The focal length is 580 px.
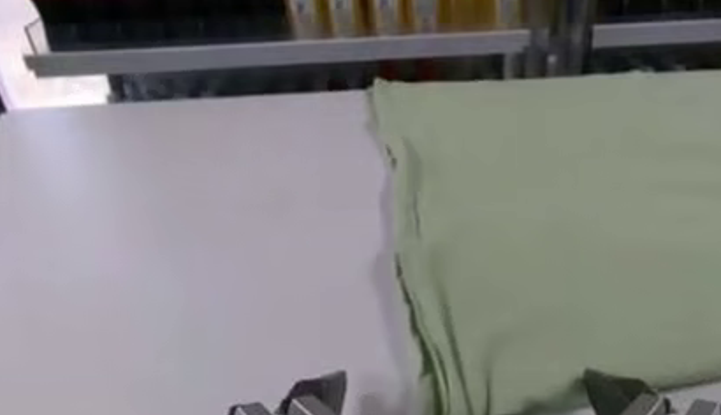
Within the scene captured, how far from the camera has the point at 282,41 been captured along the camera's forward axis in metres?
1.06

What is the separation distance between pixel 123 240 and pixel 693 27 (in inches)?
41.82

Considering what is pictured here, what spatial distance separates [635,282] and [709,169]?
0.513 ft

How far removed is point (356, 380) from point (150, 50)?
0.95 metres

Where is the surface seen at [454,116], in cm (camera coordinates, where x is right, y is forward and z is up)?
(8.3, 49.8, 7.8)

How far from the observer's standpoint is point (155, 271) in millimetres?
348

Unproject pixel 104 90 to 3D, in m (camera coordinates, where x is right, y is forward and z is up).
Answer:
(-0.612, 1.496, 0.280)

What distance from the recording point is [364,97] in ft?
1.83

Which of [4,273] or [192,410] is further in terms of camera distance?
[4,273]

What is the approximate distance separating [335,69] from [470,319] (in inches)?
43.62

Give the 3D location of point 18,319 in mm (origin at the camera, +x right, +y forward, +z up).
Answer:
(-178, 324, -59)

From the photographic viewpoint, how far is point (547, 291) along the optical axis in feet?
0.95

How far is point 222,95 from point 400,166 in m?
0.96

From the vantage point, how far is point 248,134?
1.648 ft

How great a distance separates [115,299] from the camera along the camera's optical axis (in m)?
0.33

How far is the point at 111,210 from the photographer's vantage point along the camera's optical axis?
415mm

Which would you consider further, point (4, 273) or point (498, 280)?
point (4, 273)

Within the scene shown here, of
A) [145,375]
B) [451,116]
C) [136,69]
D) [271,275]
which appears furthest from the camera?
[136,69]

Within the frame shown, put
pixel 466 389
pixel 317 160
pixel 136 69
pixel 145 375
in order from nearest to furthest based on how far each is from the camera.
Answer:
1. pixel 466 389
2. pixel 145 375
3. pixel 317 160
4. pixel 136 69

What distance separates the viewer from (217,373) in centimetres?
27.2

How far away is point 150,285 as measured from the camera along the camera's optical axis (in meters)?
0.34

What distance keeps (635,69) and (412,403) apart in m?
1.20
